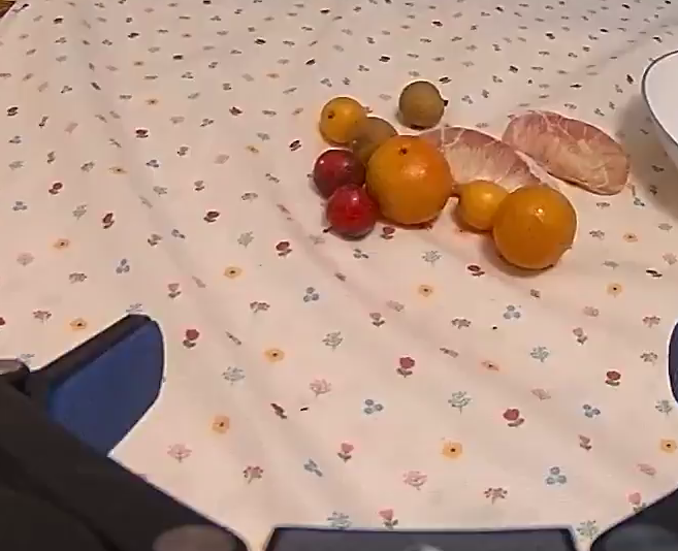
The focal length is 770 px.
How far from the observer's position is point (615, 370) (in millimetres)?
312

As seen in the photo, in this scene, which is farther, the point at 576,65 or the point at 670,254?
the point at 576,65

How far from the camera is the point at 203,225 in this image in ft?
1.192

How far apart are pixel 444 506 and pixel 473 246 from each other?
144 mm

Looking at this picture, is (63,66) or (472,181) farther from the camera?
(63,66)

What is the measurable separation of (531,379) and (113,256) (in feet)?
0.615

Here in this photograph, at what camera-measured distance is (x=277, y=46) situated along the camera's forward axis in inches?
19.45

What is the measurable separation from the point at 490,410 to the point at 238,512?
10.2 centimetres

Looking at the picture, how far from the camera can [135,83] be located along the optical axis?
0.447 meters

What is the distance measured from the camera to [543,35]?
54.1cm

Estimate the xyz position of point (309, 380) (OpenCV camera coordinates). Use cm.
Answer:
(-1.2, 4.1, 30.2)

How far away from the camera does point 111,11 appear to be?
51.5cm

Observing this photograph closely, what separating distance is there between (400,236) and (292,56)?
0.603 ft

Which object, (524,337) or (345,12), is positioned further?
(345,12)

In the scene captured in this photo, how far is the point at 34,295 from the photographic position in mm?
320

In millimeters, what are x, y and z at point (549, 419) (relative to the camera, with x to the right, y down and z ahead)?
(80, 57, 287)

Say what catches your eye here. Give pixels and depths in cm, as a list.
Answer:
- floral tablecloth [222, 277]: 34.1 cm

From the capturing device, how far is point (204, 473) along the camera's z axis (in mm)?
265
